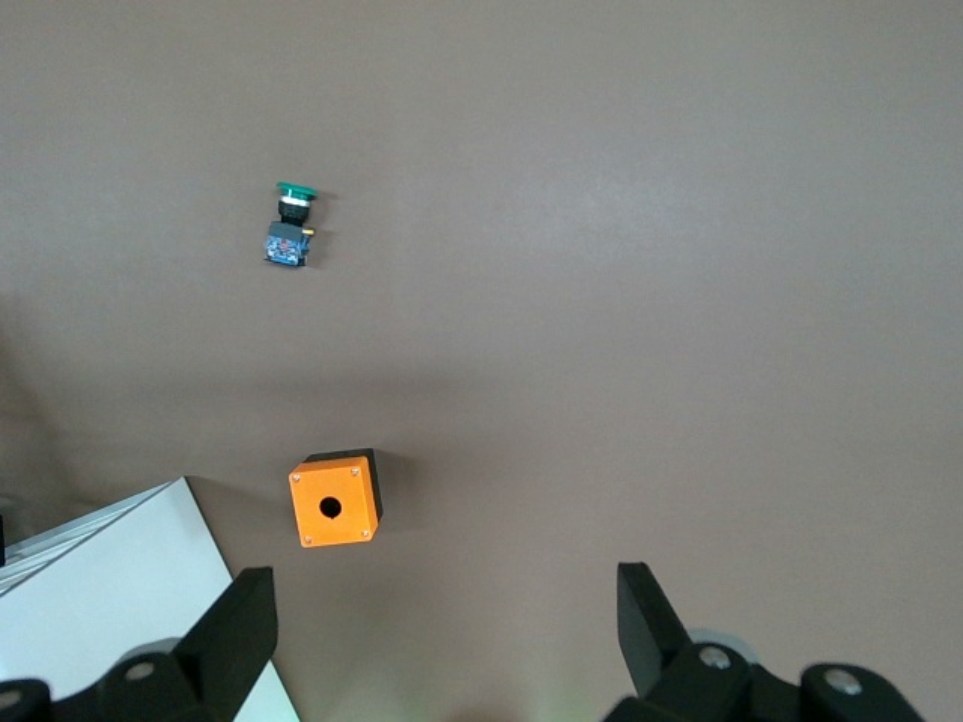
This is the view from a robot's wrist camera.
Please report the distance between the fingertips and the orange box seen at <336, 495>. Reply in plain English.
=> The straight-line distance between the gripper tips and the orange box seen at <336, 495> is 0.432 m.
